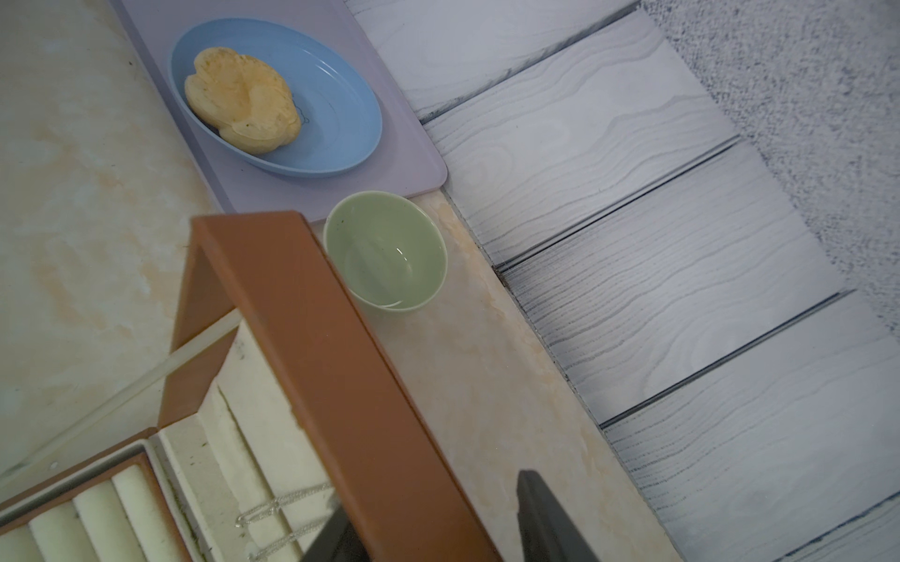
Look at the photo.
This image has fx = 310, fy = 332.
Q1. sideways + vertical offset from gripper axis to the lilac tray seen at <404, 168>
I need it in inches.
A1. Left by 2.1 inches, then up by 1.9 inches

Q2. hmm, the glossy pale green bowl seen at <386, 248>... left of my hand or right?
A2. Left

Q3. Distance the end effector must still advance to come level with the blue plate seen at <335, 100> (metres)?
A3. About 0.375 metres

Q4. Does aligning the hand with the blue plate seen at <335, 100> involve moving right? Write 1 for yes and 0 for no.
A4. 0

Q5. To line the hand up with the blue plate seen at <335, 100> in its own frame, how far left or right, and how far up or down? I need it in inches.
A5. Left by 5.4 inches, then up by 4.7 inches

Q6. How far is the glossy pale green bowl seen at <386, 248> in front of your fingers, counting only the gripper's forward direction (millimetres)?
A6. About 239 millimetres

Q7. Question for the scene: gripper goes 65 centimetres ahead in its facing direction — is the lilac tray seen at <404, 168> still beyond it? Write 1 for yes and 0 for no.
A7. 0

